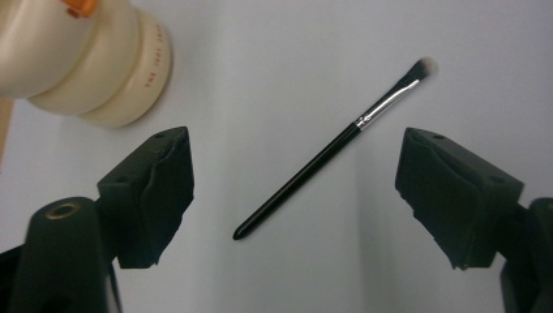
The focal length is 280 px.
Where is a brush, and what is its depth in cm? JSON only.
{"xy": [333, 146], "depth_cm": 16.8}
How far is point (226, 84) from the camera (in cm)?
21.0
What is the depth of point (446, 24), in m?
0.159
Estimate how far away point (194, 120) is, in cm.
21.5
